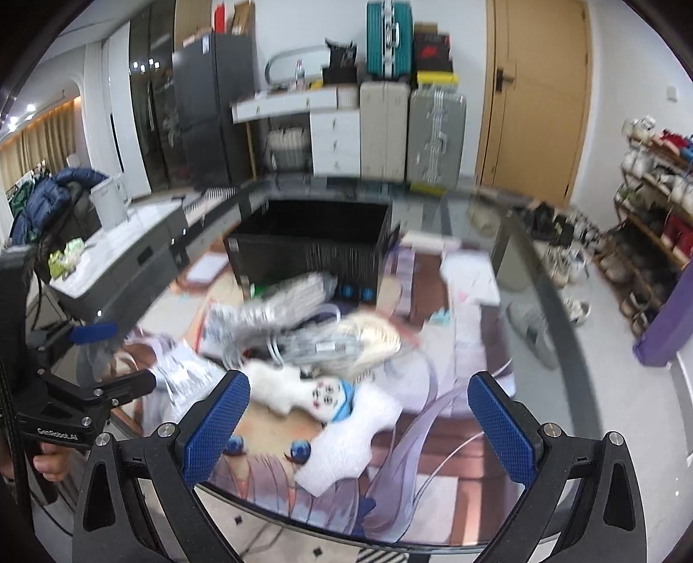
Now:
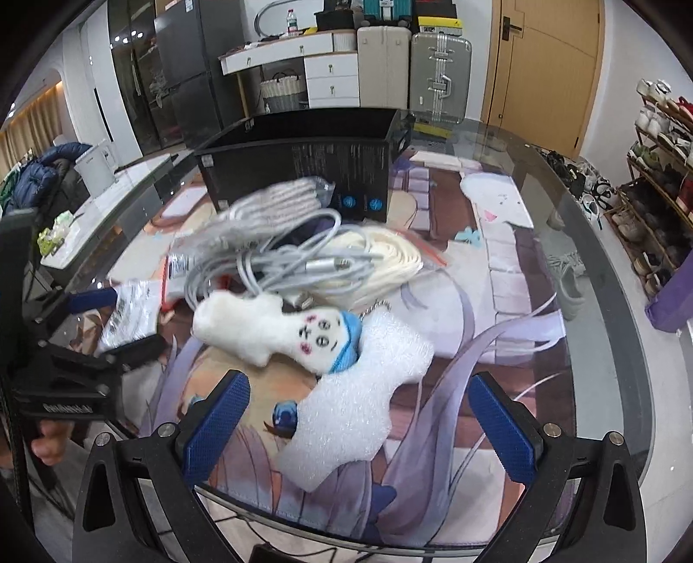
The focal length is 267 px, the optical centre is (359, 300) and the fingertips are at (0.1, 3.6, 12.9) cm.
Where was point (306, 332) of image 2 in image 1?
[317, 393]
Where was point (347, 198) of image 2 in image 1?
[346, 287]
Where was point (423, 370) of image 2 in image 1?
[394, 422]
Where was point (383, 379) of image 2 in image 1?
[367, 427]
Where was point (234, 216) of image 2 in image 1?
[268, 312]
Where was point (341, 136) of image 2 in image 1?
[343, 240]
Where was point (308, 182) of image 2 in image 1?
[317, 280]
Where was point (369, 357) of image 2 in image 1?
[358, 412]
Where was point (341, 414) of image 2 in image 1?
[339, 448]
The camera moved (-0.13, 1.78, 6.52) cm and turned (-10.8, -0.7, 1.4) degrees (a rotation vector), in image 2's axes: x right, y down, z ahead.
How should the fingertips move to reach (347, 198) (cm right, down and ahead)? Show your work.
Match in image 1: (346, 287)
Lens distortion: too large to triangulate
Depth ≈ 19.9 cm
Right of the camera ≈ -1.0 cm
Down from the camera ≈ -8.0 cm
Offset = (right, down, depth) - fingertips = (-1.0, -8.0, 19.9) - (0.1, 3.6, 12.9) = (-1.1, -11.6, 7.0) cm
Would closing now pinch that exact spot? no
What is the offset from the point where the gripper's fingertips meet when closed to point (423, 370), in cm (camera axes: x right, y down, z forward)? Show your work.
Match in image 1: (394, 422)
Lens distortion: small
Without the rotation = (394, 422) rotated by (10.8, 0.7, -1.4) degrees = (397, 365)
Parallax in x = 397 - 423 = -26 px
Pixels from centre = 397 - 359 = 38 px
Depth = (focal length * move right - pixels from centre * move ahead) / parallax = (267 * (-0.13) - 38 * 6.52) / (-26) = (-34.71 - 247.76) / (-26) = -282.47 / (-26) = 10.9 cm
Right of the camera ≈ 2.8 cm
Down from the camera ≈ 3.0 cm
Offset = (right, down, depth) - fingertips = (2.8, 3.0, 10.9) - (0.1, 3.6, 12.9) = (2.7, -0.6, -2.0) cm
Would closing now pinch that exact spot? maybe
